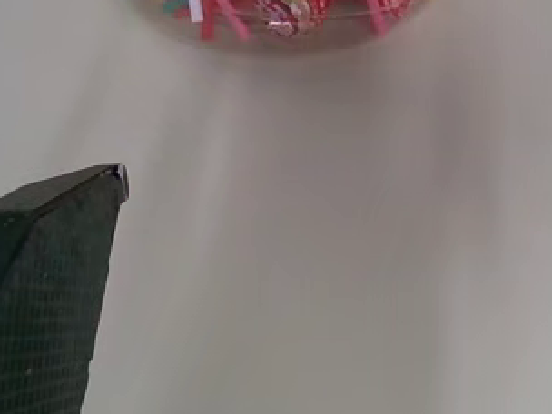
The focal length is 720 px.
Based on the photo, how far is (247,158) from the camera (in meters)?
0.22

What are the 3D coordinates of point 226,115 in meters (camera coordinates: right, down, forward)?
(-0.016, -0.030, 0.232)

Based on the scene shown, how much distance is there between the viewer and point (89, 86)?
23.8cm

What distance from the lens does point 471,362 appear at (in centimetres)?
17.6

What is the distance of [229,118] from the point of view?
9.08 inches

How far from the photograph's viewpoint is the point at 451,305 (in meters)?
0.19

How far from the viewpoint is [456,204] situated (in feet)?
0.67

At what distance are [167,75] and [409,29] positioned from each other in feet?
0.28

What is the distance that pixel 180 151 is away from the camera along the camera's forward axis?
225 mm

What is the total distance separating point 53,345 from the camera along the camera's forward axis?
79 millimetres

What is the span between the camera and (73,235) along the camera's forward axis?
0.284 ft

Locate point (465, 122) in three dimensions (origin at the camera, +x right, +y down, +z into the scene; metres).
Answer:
(0.060, -0.027, 0.222)

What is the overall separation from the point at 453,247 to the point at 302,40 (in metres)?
0.08

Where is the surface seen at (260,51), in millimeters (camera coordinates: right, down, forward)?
(-5, -51, 230)
